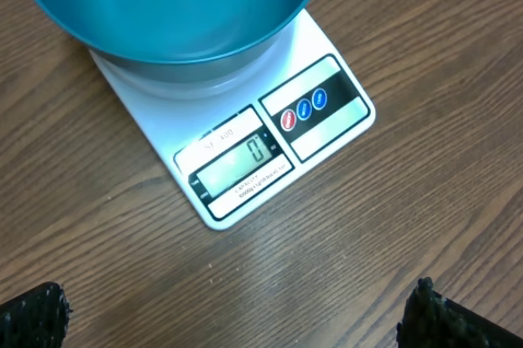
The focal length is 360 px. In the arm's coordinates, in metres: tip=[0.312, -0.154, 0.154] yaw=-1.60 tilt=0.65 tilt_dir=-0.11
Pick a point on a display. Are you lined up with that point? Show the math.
Display: at (247, 155)
Going straight down, the gripper lands at: (226, 269)
Gap right in the image ≈ 0.014 m
Gap up in the image ≈ 0.078 m
Image right, in the arm's axes = (cos(yaw), sin(yaw)) = (cos(-1.60), sin(-1.60)) = (-0.029, -1.000)
Image up, in the arm's axes = (-sin(yaw), cos(yaw)) = (1.000, -0.029)
Move = gap right × image right + gap up × image up = 0.014 × (-0.029, -1.000) + 0.078 × (1.000, -0.029) = (0.078, -0.016) m
Goal = tip + move = (0.312, -0.154) + (0.078, -0.016) = (0.390, -0.170) m
Length of the move = √(0.078² + (-0.016)²) = 0.080 m
Lined up (within 0.02 m)? 0.080 ≥ 0.02, so no
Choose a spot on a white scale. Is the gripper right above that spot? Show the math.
White scale: at (243, 129)
Going straight down, the gripper lands at: (226, 269)
Gap right in the image ≈ 0.010 m
Gap up in the image ≈ 0.096 m
Image right, in the arm's axes = (cos(yaw), sin(yaw)) = (cos(-1.60), sin(-1.60)) = (-0.029, -1.000)
Image up, in the arm's axes = (-sin(yaw), cos(yaw)) = (1.000, -0.029)
Move = gap right × image right + gap up × image up = 0.010 × (-0.029, -1.000) + 0.096 × (1.000, -0.029) = (0.096, -0.013) m
Goal = tip + move = (0.312, -0.154) + (0.096, -0.013) = (0.408, -0.167) m
Length of the move = √(0.096² + (-0.013)²) = 0.097 m
Lined up (within 0.02 m)? 0.097 ≥ 0.02, so no
